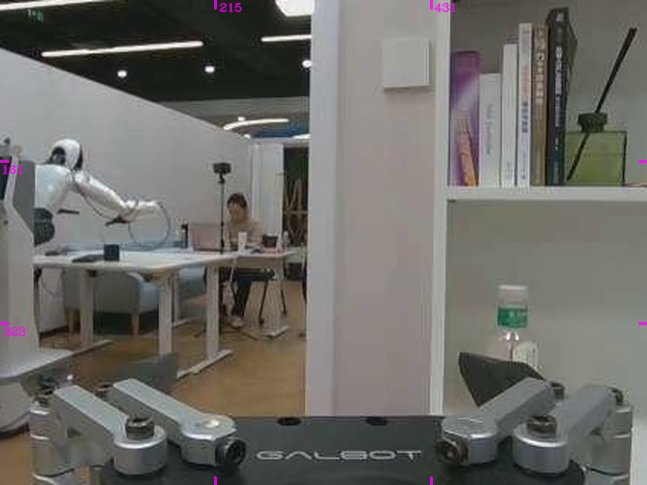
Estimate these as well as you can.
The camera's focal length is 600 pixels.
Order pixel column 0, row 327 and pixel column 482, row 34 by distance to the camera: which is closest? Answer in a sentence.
Comparing pixel column 0, row 327 and pixel column 482, row 34, the smaller distance from the camera belongs to pixel column 482, row 34.

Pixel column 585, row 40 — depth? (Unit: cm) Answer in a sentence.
The z-distance from the camera to pixel column 585, row 40 is 102.2 cm.

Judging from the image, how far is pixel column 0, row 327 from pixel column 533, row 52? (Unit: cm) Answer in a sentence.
As the crow flies, pixel column 0, row 327 to pixel column 533, row 52 is 247.8 cm.

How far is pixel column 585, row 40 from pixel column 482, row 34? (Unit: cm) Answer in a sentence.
The actual distance between pixel column 585, row 40 and pixel column 482, row 34 is close to 16.7 cm.

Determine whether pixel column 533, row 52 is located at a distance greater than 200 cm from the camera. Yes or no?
No.

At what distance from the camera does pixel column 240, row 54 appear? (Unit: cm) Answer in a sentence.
In this image, the depth of pixel column 240, row 54 is roughly 640.6 cm.

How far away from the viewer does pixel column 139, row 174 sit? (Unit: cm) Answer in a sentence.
The range from the camera to pixel column 139, row 174 is 539.3 cm.

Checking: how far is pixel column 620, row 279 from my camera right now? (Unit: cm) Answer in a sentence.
The range from the camera to pixel column 620, row 279 is 102.6 cm.

